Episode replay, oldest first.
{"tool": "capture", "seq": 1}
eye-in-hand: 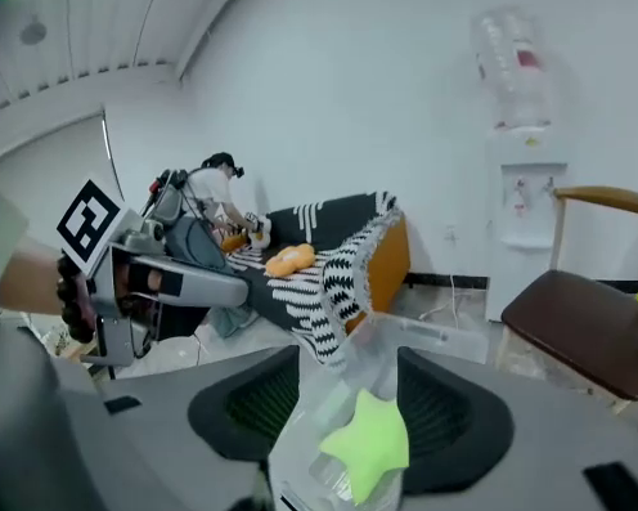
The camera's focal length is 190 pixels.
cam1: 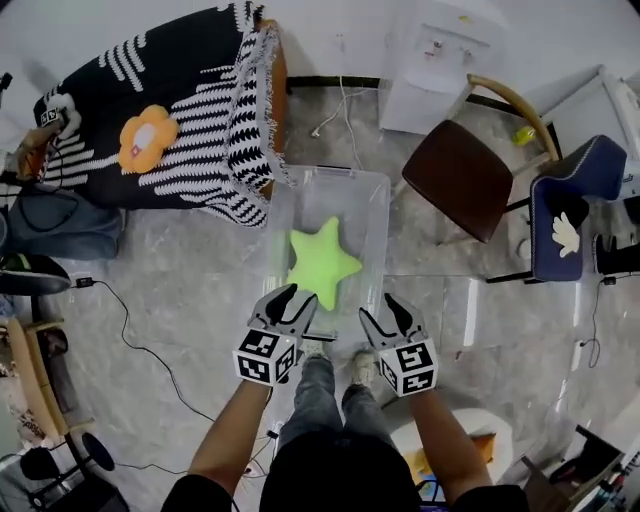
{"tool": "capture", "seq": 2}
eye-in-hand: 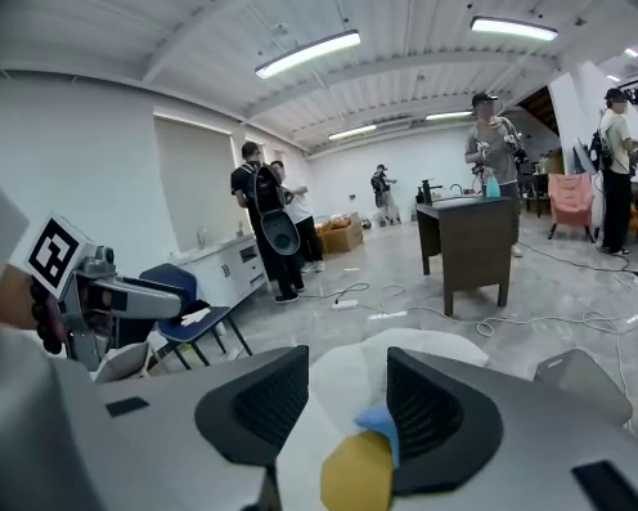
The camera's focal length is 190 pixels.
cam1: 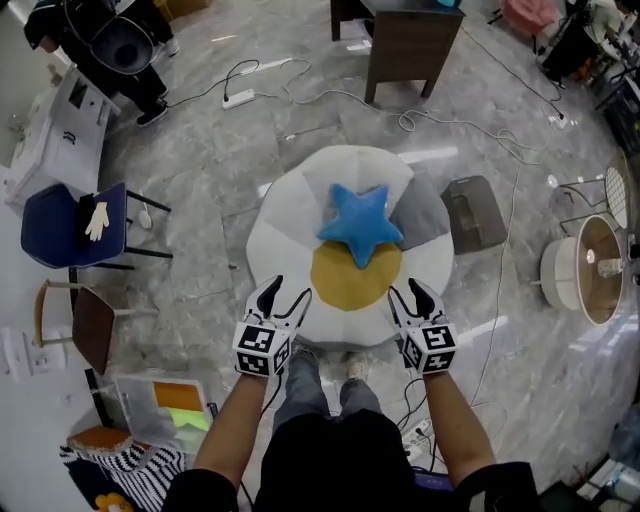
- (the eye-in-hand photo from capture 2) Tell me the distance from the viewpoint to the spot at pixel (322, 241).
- Approx. 139.1 inches
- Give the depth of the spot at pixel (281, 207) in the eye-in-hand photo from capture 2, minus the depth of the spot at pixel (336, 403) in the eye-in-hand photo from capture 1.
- 50.6 inches
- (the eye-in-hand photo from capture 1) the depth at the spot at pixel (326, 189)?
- Approx. 50.9 inches
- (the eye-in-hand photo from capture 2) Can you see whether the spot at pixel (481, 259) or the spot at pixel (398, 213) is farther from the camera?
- The spot at pixel (398, 213)
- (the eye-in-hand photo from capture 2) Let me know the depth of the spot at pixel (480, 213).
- Approx. 33.4 inches
